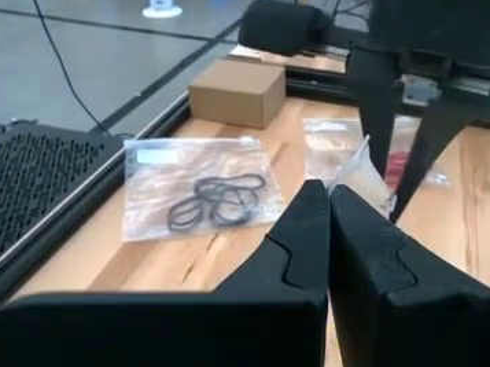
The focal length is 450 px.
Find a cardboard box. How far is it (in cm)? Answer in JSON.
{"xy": [238, 88], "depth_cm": 59.2}
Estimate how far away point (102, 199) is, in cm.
46.2
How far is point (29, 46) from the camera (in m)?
2.971
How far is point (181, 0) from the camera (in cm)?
393.2
